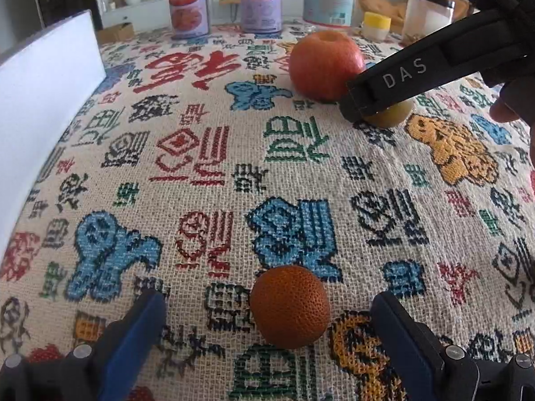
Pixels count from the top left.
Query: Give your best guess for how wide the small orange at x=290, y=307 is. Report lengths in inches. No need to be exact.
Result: 1
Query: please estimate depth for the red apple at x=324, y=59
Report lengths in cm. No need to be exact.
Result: 18
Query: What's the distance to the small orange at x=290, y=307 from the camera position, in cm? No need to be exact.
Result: 9
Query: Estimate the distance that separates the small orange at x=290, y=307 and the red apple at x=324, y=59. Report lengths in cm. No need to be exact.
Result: 18
